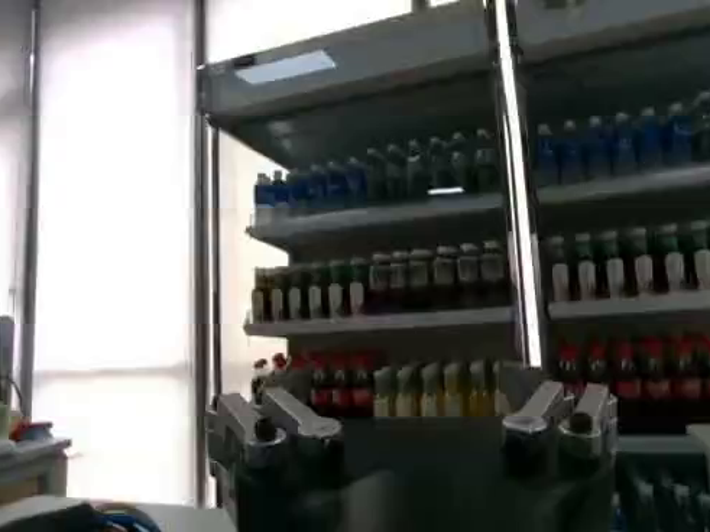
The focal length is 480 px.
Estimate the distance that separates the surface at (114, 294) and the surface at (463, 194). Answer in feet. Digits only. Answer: 7.0
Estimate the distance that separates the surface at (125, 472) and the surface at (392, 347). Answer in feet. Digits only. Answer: 5.7
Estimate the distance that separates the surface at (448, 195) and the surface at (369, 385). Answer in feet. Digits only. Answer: 2.1
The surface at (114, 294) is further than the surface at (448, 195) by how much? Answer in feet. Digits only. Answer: 4.1
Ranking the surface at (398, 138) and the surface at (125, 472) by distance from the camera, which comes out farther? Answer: surface at (125, 472)
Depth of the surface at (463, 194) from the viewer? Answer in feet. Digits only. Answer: 4.9
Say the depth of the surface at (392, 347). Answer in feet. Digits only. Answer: 5.8
